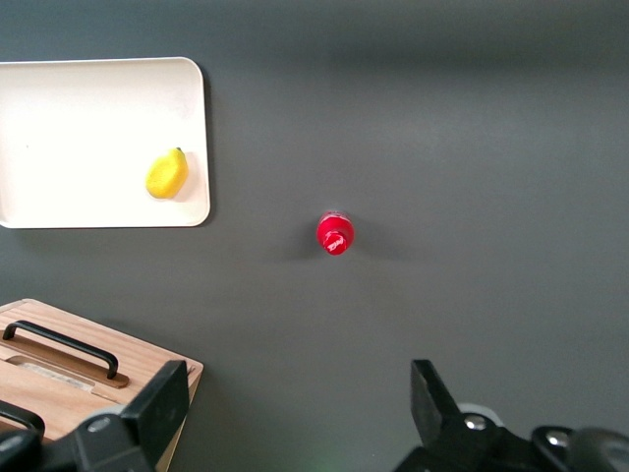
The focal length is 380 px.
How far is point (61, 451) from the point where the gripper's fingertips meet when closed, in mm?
82

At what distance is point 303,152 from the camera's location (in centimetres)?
60.8

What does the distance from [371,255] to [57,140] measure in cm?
55.1

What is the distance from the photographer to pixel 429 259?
0.625 meters

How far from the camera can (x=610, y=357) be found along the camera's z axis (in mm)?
639

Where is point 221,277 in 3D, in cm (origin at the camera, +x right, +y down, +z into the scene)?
(-16.5, 7.0, 64.3)

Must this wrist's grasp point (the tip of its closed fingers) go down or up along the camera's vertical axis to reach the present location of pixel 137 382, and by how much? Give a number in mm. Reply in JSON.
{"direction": "down", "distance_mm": 164}

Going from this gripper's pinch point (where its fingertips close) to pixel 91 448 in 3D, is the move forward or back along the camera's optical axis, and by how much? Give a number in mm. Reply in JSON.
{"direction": "back", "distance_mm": 66}

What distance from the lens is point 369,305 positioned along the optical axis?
64.0 cm

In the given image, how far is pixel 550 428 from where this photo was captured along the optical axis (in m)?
0.089

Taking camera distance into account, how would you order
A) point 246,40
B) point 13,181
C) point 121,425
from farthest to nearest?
point 13,181
point 246,40
point 121,425

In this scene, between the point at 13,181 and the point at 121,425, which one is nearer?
the point at 121,425

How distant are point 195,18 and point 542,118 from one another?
564 millimetres

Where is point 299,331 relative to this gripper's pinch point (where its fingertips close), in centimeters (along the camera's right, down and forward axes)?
(-2.4, 11.1, 49.7)

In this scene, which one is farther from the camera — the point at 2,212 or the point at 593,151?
the point at 2,212

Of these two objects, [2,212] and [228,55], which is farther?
[2,212]

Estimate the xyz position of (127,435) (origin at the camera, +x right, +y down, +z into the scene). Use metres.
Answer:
(-0.052, 0.054, 0.102)

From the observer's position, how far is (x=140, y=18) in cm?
58.7

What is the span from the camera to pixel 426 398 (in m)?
0.110

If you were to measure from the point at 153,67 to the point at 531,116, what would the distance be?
0.599 meters

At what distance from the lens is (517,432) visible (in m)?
0.665

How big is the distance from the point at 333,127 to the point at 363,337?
0.354 m

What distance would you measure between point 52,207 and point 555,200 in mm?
833

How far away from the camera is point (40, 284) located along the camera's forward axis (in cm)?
65.7

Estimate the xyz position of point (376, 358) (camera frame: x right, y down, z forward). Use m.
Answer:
(0.100, 0.211, 0.653)

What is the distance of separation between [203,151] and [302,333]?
0.345 meters

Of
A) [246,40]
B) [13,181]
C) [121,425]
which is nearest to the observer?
[121,425]
